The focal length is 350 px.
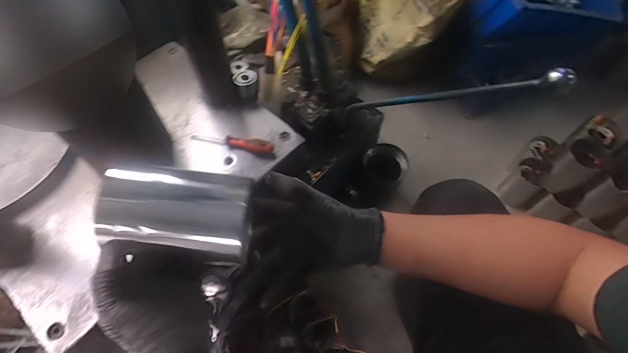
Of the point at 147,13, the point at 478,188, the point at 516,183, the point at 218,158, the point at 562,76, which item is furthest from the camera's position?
the point at 516,183

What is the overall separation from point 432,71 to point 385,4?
0.264 metres

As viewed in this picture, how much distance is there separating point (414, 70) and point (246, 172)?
830 millimetres

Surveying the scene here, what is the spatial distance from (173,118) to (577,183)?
94.4 centimetres

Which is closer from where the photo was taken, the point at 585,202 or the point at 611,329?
the point at 611,329

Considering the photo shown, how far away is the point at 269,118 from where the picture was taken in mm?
627

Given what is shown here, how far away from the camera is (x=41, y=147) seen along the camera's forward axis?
0.573 metres

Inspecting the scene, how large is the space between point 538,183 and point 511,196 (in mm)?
96

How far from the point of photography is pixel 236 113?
639 mm

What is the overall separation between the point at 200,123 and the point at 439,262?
1.522ft

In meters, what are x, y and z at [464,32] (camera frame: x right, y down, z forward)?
(0.404, -0.389, 0.944)

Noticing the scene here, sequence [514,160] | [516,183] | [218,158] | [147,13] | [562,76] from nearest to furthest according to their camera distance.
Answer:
1. [562,76]
2. [218,158]
3. [147,13]
4. [516,183]
5. [514,160]

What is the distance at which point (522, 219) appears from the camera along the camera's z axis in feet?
1.341

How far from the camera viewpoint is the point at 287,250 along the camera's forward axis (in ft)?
1.428

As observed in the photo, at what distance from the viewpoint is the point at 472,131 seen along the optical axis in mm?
1166

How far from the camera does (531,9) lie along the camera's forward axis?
850 millimetres

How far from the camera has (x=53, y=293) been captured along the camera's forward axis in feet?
1.566

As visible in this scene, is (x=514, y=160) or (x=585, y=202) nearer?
(x=585, y=202)

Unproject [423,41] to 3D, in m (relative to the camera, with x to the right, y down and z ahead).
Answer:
(0.317, -0.393, 1.017)

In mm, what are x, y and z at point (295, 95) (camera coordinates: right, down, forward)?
(-41, -178, 770)

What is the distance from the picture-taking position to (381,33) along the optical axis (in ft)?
3.541

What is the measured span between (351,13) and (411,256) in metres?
0.956

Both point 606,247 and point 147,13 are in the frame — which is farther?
point 147,13
